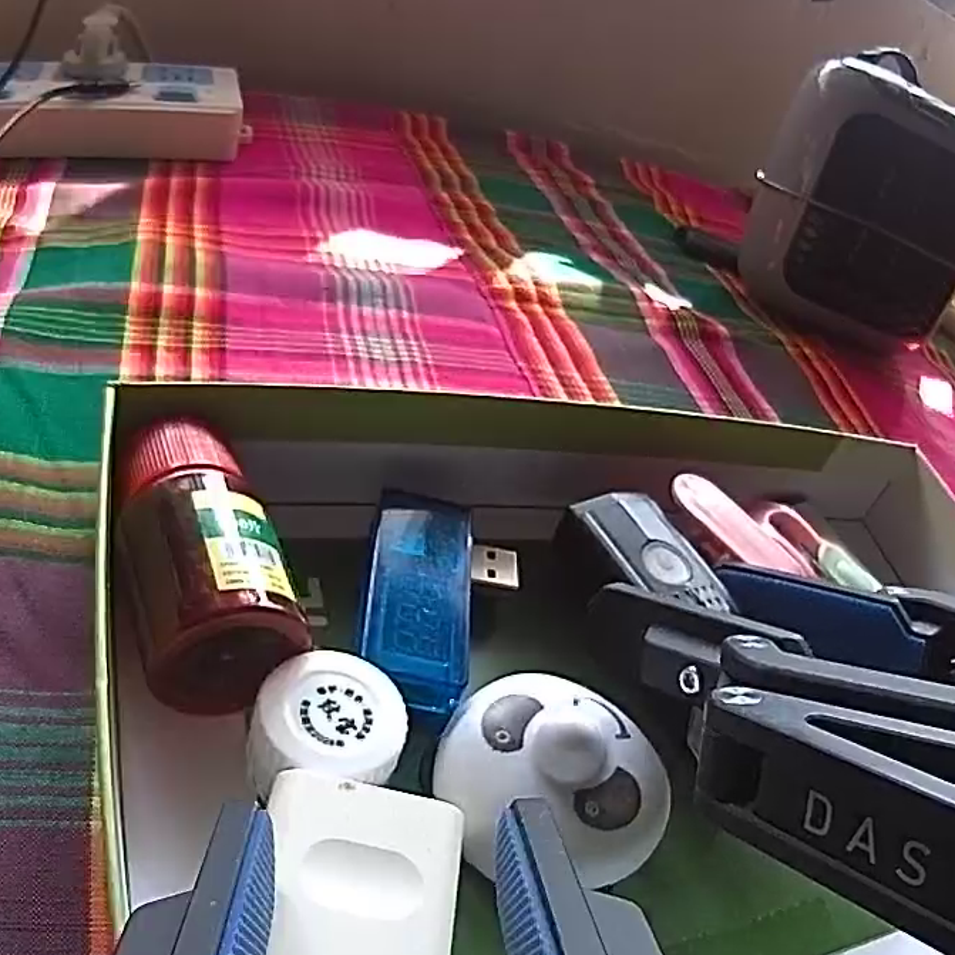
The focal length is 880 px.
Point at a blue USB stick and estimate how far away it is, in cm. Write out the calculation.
Location: (423, 541)
Edge pixels: (364, 599), (469, 610)
Size in the image = √((469 - 364)² + (610 - 599)²) = 106 px
True size ≈ 2.1 cm
Distance from the camera = focal length · true size / size in the image = 880 · 2.1 / 106 = 17.4 cm
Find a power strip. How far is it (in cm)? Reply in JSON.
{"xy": [178, 111], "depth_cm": 32.2}
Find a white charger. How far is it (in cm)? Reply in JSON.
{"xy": [367, 863], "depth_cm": 13.0}
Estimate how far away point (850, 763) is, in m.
0.098
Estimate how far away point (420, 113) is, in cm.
47.3
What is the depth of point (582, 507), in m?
0.197
